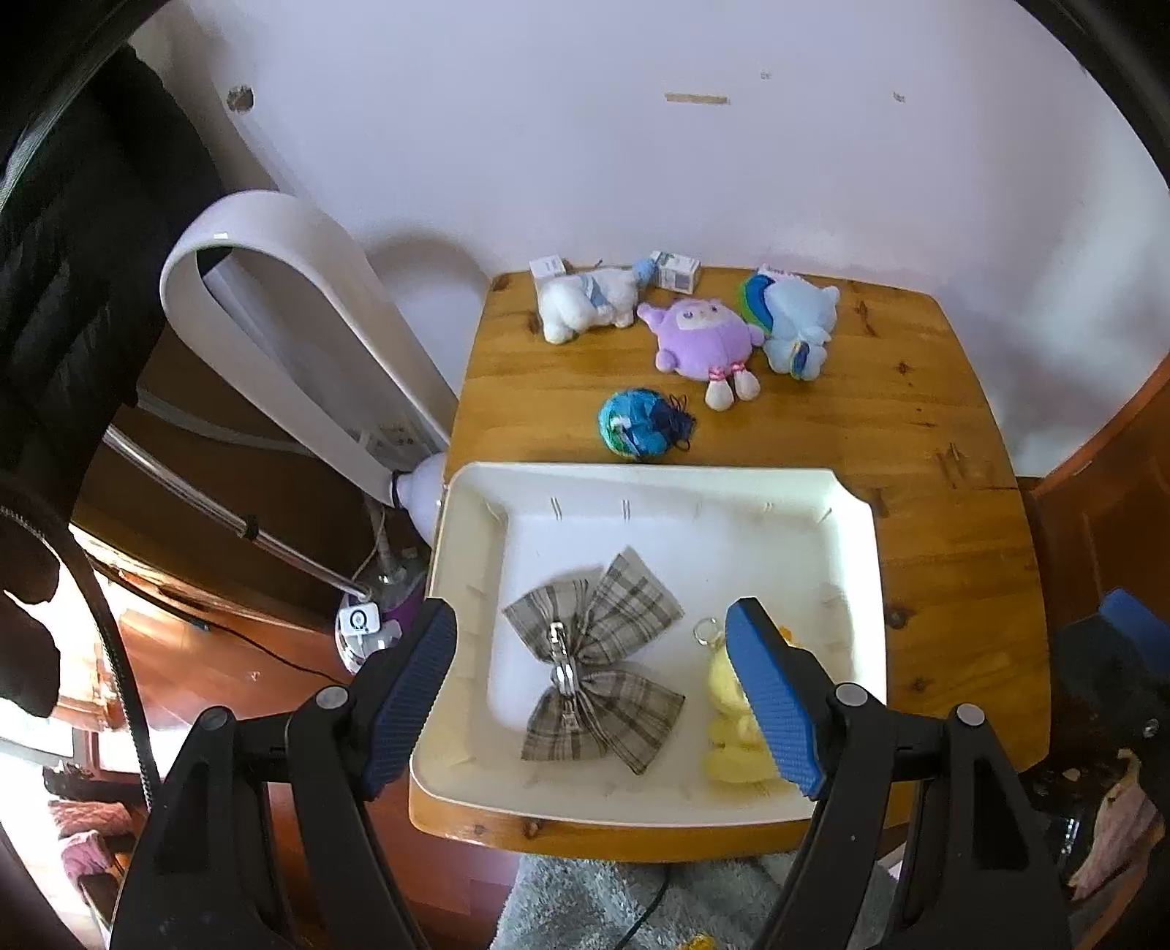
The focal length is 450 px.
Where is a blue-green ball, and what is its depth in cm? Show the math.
Location: (634, 422)
Endpoints: (597, 424), (695, 424)
Span in pixels = 695 - 597 = 98 px
Actual span ≈ 8.6 cm
Depth = focal length × actual span / span in pixels = 450 × 8.6 / 98 = 39.5 cm
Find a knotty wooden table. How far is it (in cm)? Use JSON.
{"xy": [935, 511], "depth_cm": 34.3}
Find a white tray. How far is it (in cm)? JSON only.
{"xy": [658, 485], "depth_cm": 31.9}
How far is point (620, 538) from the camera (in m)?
0.360
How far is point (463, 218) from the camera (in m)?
0.447
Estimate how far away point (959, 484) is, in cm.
34.8
